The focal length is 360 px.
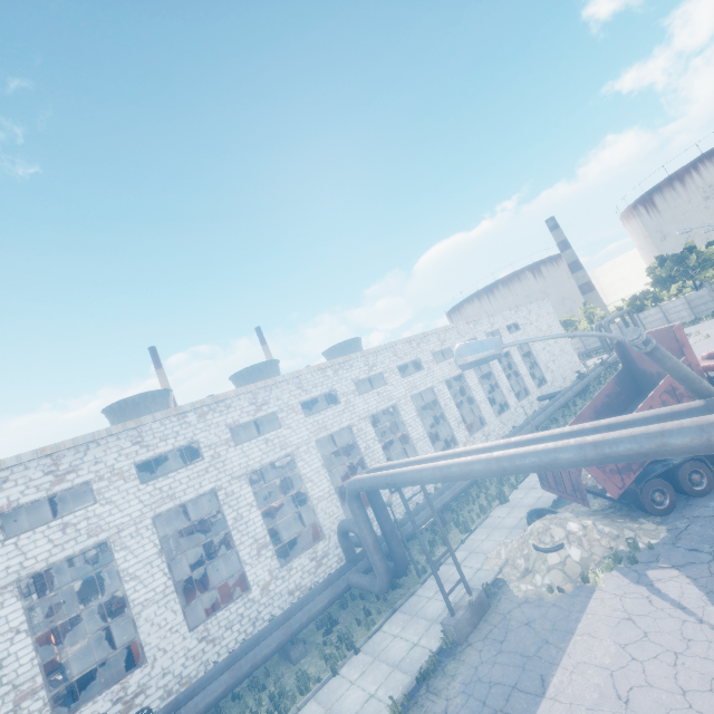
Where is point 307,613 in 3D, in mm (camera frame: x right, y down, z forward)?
(-1952, 10069, 14039)

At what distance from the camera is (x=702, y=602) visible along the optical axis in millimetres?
8805

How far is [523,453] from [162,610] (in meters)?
16.3

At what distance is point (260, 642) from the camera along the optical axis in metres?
13.7

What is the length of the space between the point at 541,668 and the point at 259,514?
1358 centimetres

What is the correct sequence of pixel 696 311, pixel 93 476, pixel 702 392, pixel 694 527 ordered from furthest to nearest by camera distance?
pixel 696 311 > pixel 93 476 > pixel 694 527 > pixel 702 392

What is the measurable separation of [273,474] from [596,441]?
34.6 metres

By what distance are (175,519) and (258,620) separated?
18905mm

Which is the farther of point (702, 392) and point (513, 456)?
point (513, 456)

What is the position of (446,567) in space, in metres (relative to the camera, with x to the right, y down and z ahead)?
(3.85, 9.02, 15.32)

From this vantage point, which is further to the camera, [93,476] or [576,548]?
[93,476]

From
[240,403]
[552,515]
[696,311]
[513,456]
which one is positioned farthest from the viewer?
[696,311]

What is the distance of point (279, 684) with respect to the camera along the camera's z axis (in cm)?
1253

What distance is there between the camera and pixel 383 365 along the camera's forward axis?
26984 mm

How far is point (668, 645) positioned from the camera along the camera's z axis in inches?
321

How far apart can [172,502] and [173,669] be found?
6436 mm

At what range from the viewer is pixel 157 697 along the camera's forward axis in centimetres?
1405

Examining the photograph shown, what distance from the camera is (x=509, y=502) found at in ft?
61.9

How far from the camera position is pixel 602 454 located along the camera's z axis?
673 cm

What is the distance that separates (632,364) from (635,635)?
11197mm

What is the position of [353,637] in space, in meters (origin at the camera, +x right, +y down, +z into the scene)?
(-0.15, 10.44, 13.29)

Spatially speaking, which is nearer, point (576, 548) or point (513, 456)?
point (513, 456)

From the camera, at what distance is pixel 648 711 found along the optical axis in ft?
23.2
